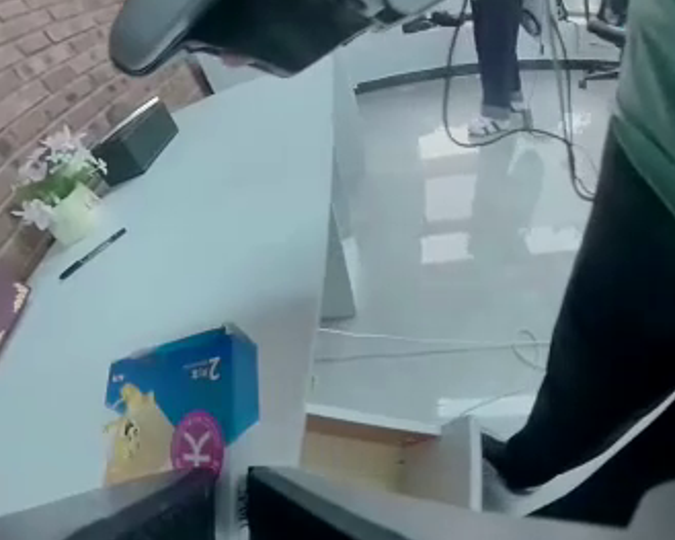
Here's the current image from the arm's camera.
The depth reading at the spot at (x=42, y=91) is 474 mm.
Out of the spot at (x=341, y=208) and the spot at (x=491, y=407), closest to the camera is the spot at (x=491, y=407).
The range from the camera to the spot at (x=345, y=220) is 1236 mm.
